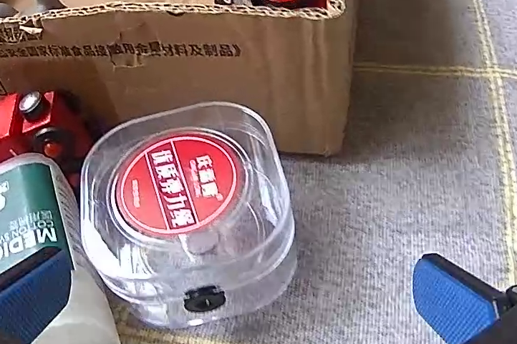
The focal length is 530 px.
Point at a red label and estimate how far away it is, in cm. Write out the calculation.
Pixel: (183, 178)
Opposite edges: (114, 198), (243, 169)
Apparent size = √((243 − 114)² + (198 − 169)²) = 132 px
Real size ≈ 4.6 cm
Distance = focal length × real size ÷ apparent size = 530 × 4.6 ÷ 132 = 18.5 cm
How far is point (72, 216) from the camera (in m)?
0.192
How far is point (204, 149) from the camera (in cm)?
19.2
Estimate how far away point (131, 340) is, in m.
0.186
